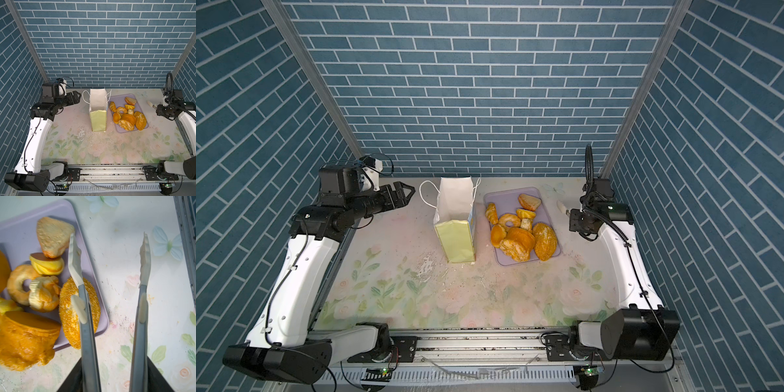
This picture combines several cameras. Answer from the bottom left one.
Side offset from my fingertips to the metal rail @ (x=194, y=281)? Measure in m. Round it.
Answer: My estimate is 0.24 m to the right.
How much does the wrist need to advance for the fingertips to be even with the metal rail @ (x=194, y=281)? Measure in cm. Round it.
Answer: 24 cm more.
